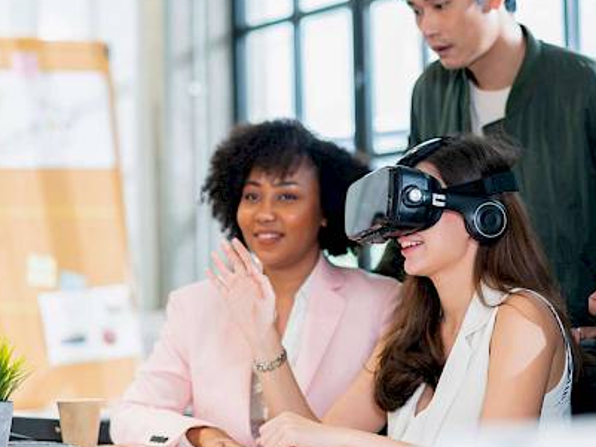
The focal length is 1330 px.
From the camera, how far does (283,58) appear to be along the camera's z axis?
5999 mm

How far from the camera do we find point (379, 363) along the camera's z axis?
266 cm

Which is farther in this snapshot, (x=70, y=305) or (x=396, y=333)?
(x=70, y=305)

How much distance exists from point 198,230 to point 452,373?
3.77 metres

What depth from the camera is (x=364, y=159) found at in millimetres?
3301

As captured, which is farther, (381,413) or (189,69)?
(189,69)

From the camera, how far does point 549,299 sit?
2.50 metres

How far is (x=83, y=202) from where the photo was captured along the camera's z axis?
5.66m

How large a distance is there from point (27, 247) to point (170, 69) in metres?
1.23

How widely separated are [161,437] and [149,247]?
3.47 m

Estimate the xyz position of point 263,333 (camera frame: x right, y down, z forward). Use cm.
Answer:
(-7, 23, 282)

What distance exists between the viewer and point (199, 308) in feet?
10.4

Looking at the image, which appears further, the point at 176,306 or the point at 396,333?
the point at 176,306

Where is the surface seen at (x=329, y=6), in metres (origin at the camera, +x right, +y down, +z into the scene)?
(0.13, -0.91, 5.61)

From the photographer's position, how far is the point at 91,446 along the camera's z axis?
269 centimetres

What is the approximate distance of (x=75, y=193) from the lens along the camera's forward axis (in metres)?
5.64

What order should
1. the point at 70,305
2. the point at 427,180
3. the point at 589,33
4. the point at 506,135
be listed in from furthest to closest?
the point at 70,305
the point at 589,33
the point at 506,135
the point at 427,180

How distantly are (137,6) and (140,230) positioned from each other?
1.05 m

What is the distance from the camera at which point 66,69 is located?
567cm

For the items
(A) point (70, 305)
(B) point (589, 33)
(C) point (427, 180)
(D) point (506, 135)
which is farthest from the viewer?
(A) point (70, 305)

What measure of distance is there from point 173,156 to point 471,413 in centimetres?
394

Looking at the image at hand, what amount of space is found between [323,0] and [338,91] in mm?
398

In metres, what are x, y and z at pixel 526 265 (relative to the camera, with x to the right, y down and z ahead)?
(0.44, 0.08, 2.56)
